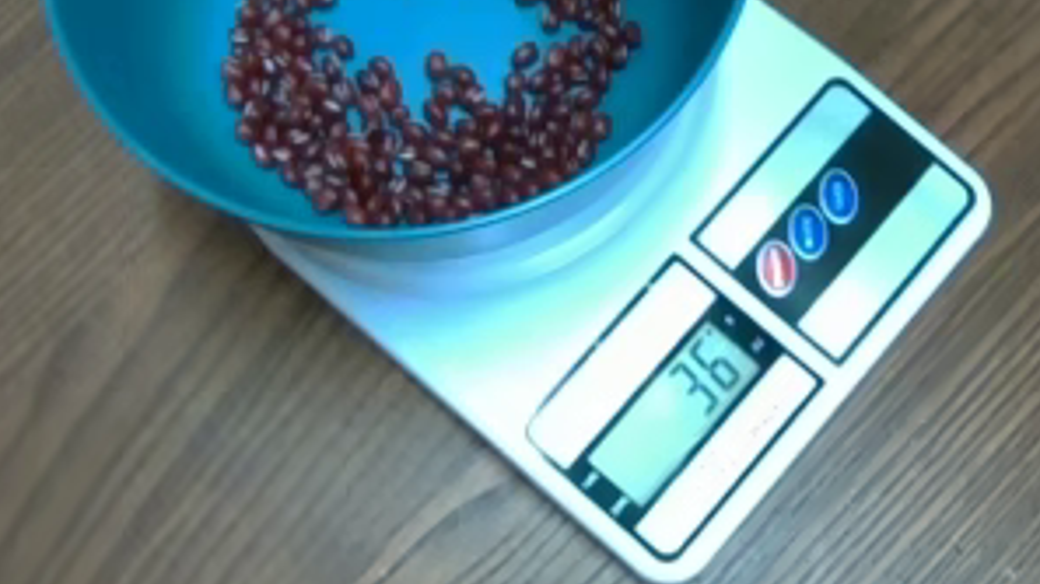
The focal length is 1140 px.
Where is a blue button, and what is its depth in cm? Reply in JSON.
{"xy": [838, 190], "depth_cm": 32.7}
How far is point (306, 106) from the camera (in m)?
0.309
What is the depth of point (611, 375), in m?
0.314
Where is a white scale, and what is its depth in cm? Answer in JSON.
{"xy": [653, 344], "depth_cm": 31.6}
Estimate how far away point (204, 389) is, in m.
0.338
